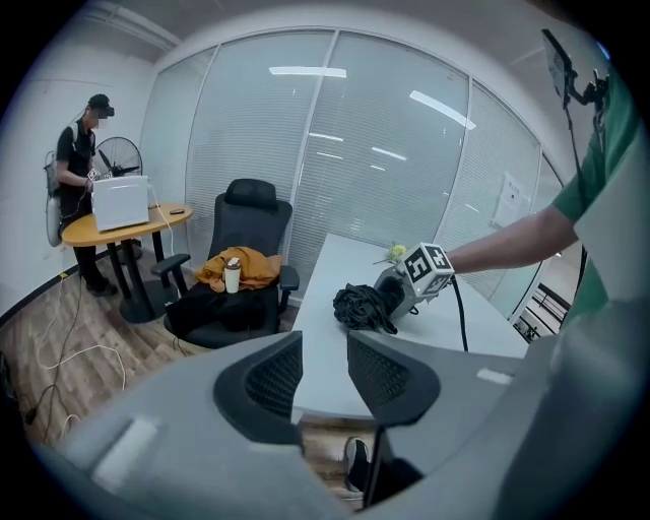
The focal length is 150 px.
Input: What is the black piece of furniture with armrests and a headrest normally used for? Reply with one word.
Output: Sitting
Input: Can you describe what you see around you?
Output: I'm in an office-like room with glass partition walls and a wood-look floor. A dark office chair holding some clothing and a cup stands near a white table, where an arm in a green sleeve reaches toward a dark, crumpled item. On the left, someone in dark clothes and a cap stands at a small round-edged wooden table with a white box-like object on it.
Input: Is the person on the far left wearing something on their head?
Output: Yes, a dark cap.
Input: The point located at <361, 304> is how far from the camera? Report lengths in millimeters. Just the number.
Output: 289
